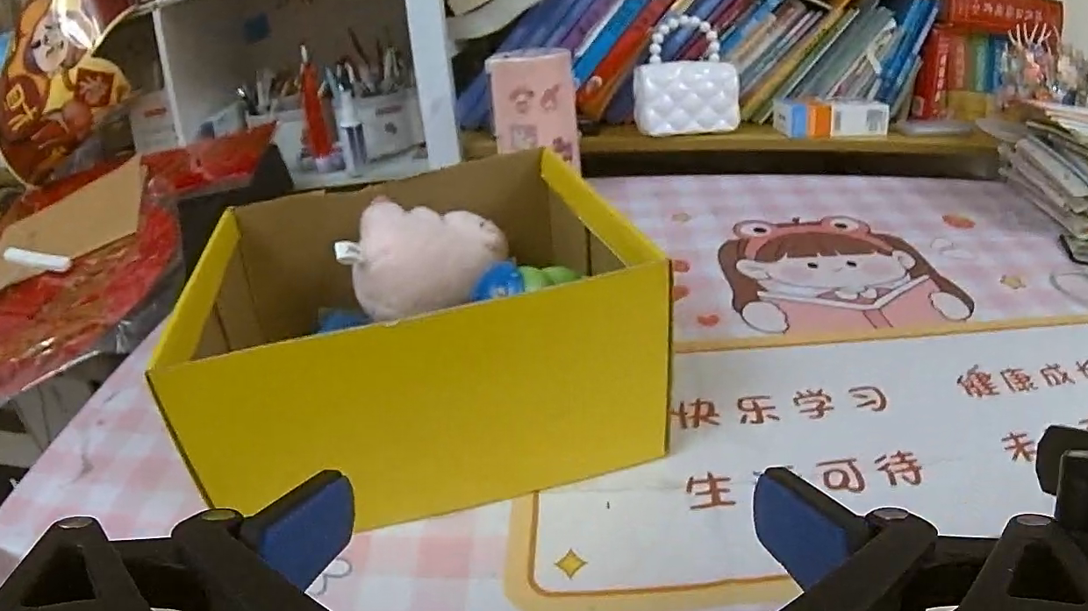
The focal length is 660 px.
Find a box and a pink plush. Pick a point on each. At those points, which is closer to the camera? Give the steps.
Box: pixel (476, 403), depth ≈ 28.8 cm
Pink plush: pixel (418, 261), depth ≈ 39.1 cm
Comparison: 28.8 < 39.1
Answer: box
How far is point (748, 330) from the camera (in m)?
0.44
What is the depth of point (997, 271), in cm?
49.3
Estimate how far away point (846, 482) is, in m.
0.31
